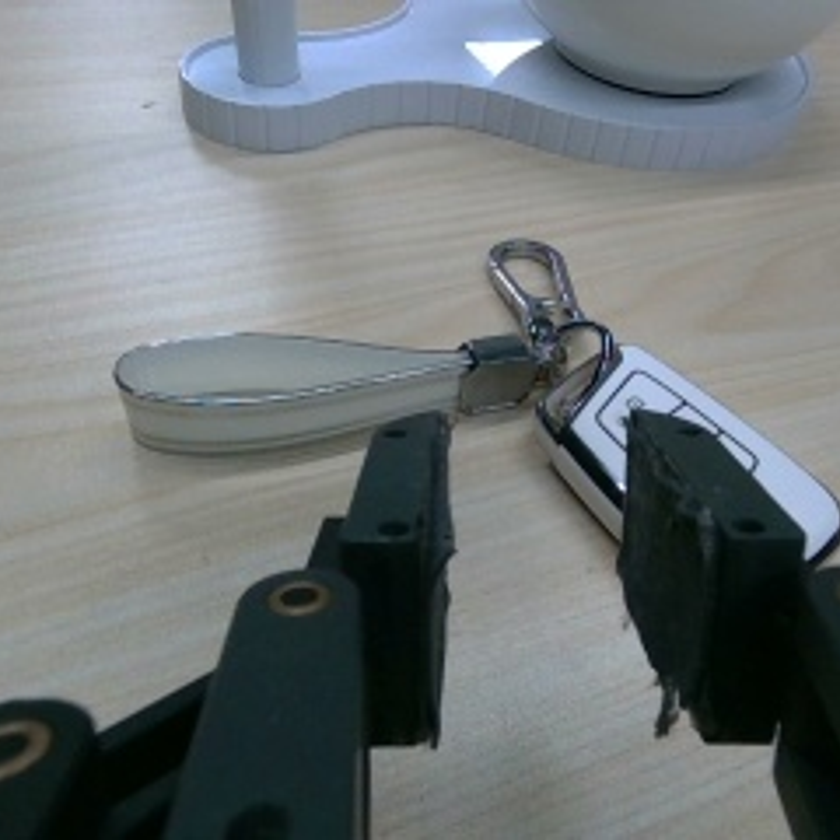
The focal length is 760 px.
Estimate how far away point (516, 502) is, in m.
0.162
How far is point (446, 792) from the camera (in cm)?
12.1
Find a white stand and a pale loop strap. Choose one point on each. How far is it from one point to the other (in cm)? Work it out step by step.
White stand: pixel (456, 61), depth ≈ 26.9 cm
Pale loop strap: pixel (243, 393), depth ≈ 15.3 cm
Gap in the image plane ≈ 12.8 cm
Depth gap = 26.9 − 15.3 = 11.6 cm
Total distance = √(gap in the image plane² + depth gap²) = √(12.8² + 11.6²) = 17.3 cm
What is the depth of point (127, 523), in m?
0.147
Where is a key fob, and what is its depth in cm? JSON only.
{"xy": [586, 407], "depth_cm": 16.2}
